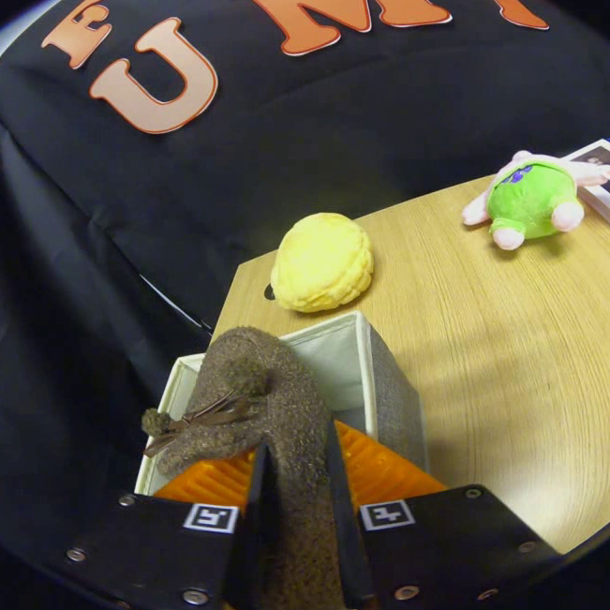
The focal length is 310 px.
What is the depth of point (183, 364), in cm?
27.2
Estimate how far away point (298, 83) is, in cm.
43.7
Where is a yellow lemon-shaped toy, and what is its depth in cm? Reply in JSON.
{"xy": [323, 257], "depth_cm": 40.0}
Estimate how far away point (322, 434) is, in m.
0.128
